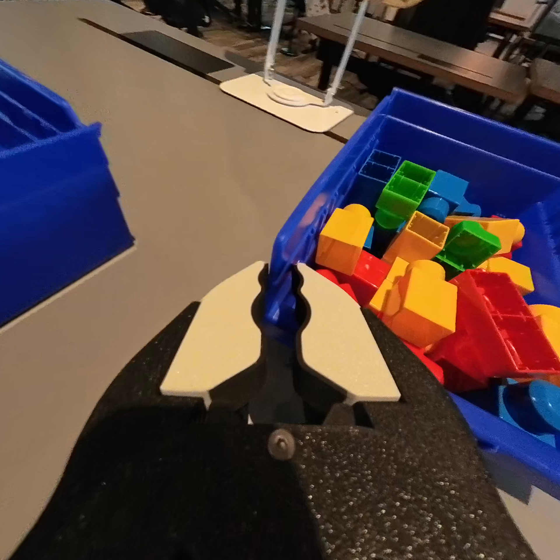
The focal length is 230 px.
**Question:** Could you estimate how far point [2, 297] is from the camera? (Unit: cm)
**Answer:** 15.2 centimetres

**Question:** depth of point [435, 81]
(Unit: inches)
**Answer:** 50.7 inches

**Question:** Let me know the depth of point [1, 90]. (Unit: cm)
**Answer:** 17.2 centimetres

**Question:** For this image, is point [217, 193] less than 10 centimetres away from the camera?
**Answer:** Nope

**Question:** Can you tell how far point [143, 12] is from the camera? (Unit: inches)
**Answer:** 112.7 inches

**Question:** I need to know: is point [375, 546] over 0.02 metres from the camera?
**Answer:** Yep

